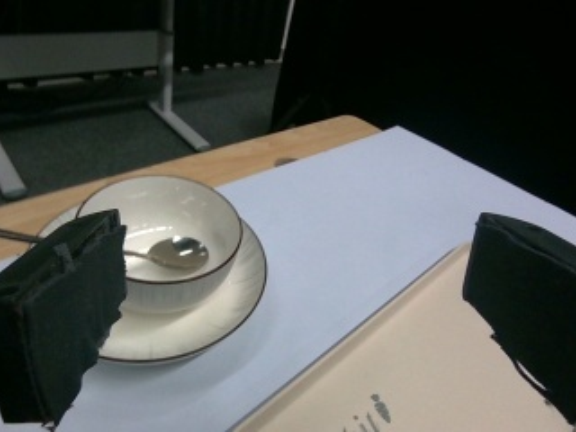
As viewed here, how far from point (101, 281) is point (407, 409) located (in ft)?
0.86

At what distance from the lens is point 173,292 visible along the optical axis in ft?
0.78

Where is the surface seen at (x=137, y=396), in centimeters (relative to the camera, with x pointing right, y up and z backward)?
(-9.6, -11.5, -24.1)

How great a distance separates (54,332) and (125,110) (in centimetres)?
198.6

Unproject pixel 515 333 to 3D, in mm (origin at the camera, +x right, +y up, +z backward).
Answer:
(48, -25, -86)

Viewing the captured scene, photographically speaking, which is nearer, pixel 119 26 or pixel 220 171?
pixel 220 171

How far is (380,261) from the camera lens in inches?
15.73

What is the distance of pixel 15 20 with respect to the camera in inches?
58.20

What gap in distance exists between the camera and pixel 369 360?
0.989 ft

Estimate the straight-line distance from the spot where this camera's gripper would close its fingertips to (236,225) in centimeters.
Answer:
18.0

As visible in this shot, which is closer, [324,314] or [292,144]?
[324,314]

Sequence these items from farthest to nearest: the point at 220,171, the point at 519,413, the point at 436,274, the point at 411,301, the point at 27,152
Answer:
the point at 27,152 > the point at 220,171 > the point at 436,274 > the point at 411,301 > the point at 519,413

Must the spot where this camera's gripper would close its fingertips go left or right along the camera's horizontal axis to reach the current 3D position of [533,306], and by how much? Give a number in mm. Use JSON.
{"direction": "right", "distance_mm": 47}

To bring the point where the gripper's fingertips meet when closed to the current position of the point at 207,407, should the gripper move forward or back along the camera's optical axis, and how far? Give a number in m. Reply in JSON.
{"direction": "forward", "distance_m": 0.134}

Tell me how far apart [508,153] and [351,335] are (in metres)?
1.05

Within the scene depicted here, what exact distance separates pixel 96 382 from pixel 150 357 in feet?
0.14

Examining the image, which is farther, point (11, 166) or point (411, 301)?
point (11, 166)

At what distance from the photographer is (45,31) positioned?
157.9 cm

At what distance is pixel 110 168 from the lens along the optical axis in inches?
57.36

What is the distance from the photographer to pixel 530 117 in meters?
1.09

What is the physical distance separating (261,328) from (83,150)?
1.49 m

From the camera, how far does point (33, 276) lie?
0.06 meters

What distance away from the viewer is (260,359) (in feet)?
0.93

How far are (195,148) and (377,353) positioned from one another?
147.1cm

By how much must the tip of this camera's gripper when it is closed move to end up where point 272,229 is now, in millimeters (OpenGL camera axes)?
(-17, -6, -288)

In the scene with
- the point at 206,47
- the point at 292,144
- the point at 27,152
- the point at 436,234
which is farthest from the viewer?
the point at 206,47

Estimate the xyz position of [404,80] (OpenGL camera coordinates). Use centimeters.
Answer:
(39.7, 46.7, -137.3)
